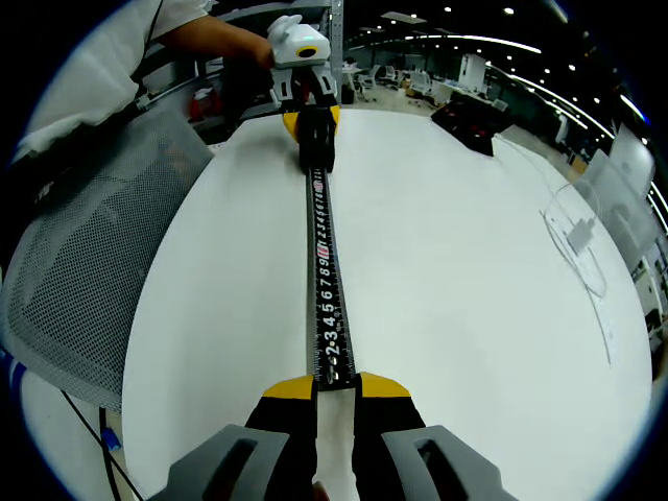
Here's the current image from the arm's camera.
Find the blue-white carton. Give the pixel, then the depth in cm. not in frame
